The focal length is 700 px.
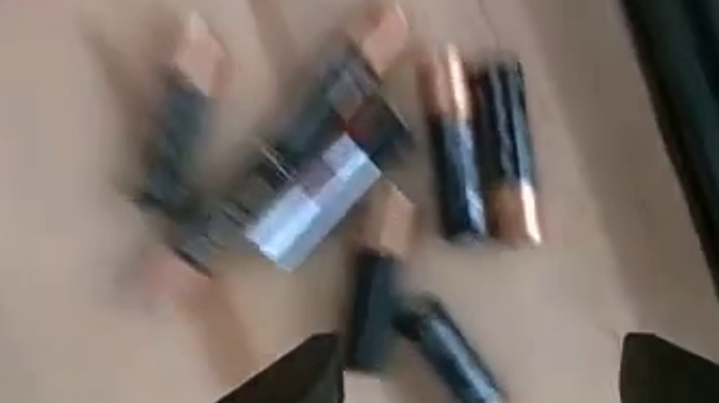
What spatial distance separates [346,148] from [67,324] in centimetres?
8.8

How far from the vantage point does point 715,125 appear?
6.92 inches

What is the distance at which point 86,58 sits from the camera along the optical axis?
196 mm

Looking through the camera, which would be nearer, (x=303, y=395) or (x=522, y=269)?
(x=303, y=395)

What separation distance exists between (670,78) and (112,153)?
0.150 meters

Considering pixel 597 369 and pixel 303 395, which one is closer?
pixel 303 395

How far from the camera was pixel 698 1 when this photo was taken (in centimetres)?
17.6

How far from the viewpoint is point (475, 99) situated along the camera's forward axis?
0.183 metres

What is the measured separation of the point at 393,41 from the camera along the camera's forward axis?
0.188 m

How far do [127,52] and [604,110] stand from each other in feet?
0.423

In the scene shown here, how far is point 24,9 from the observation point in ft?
0.648

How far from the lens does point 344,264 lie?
188 millimetres

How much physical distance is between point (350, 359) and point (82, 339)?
0.072 meters

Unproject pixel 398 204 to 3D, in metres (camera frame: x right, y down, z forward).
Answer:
(0.011, 0.001, 0.186)

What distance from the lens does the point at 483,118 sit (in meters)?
0.180

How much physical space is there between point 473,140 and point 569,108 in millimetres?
30

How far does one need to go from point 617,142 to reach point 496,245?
0.142 ft

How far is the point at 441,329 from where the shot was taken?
0.575 feet

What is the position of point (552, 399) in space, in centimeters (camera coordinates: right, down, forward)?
(5.3, 5.4, 18.3)

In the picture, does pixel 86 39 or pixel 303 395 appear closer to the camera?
pixel 303 395

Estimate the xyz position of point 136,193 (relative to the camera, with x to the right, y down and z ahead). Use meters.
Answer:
(-0.058, -0.002, 0.192)
